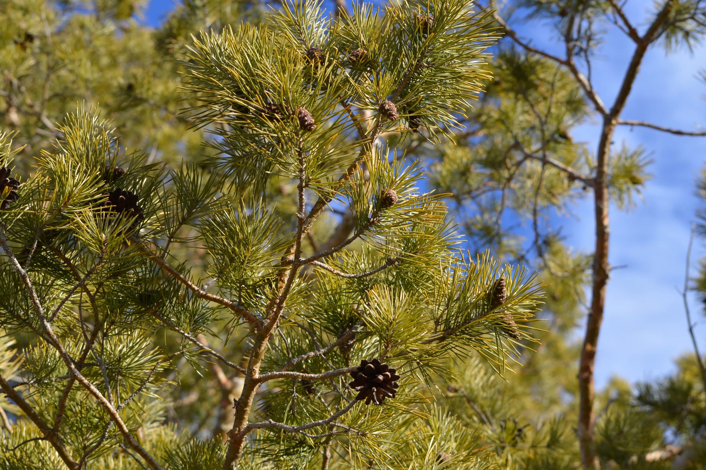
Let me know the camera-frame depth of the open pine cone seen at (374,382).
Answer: 63.8 cm.
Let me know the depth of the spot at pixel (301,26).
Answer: 77.3 cm.
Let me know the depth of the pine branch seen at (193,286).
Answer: 71.5 cm.
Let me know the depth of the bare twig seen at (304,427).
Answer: 67.4 cm.
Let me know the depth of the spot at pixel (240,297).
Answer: 73.6 cm.
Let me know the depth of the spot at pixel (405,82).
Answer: 72.8 cm.
